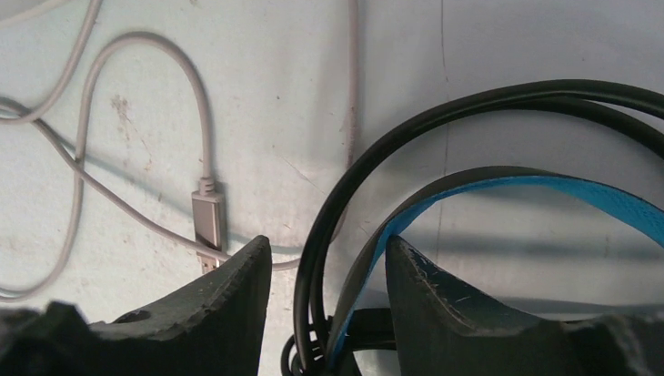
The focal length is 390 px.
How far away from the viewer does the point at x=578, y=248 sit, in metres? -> Around 0.164 m
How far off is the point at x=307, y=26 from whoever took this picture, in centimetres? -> Around 17.1 cm
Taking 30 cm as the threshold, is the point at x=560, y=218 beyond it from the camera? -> Nope
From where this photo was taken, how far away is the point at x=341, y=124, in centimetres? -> Around 17.8 cm
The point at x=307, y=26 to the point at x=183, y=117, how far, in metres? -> Around 0.079 m
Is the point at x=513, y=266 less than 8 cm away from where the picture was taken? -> Nope
